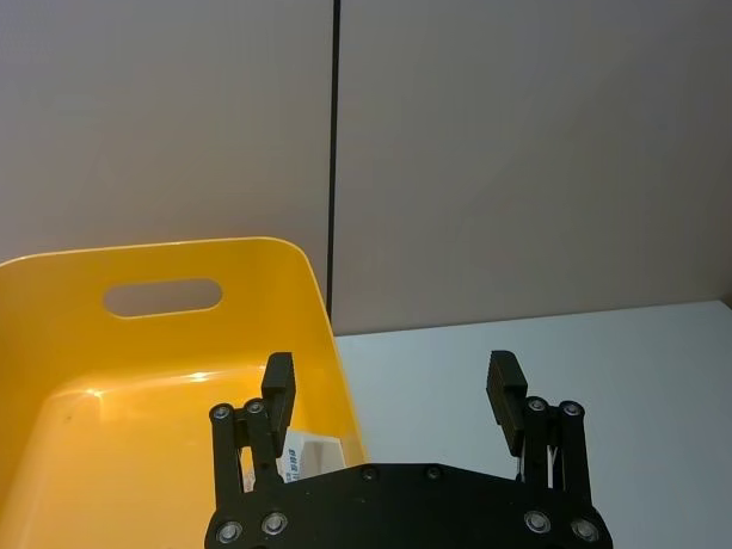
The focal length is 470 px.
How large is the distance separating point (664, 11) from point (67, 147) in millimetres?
380

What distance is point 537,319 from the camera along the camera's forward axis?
459mm

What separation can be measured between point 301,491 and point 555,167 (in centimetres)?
31.8

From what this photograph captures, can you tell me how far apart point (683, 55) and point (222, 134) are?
31.3cm

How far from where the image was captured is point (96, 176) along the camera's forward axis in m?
0.293

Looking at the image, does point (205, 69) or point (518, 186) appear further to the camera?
point (518, 186)

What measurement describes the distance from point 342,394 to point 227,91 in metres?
0.188

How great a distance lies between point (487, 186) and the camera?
35.5 cm

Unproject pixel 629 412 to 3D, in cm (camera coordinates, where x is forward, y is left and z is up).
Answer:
(38.3, -21.7, -11.3)

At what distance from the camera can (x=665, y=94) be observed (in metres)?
0.333

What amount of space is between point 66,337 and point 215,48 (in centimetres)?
22.4

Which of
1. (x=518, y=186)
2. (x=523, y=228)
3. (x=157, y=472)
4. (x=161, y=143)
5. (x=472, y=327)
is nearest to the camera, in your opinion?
(x=161, y=143)

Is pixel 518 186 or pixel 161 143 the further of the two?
pixel 518 186

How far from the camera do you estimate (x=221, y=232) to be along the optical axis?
1.101 ft

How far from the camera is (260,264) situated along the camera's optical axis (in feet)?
1.105

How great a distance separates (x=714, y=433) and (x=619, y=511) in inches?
4.94

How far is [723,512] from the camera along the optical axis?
0.327 m

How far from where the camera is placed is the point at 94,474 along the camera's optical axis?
0.308m

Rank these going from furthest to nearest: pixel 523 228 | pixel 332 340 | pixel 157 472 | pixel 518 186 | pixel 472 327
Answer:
pixel 472 327 → pixel 523 228 → pixel 518 186 → pixel 157 472 → pixel 332 340

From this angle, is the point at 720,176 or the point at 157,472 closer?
the point at 157,472

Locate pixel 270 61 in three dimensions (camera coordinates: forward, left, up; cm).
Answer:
(27.1, 5.6, 12.4)

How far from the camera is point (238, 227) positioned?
0.336 m

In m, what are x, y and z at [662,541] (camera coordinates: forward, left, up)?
(0.307, -0.195, -0.176)
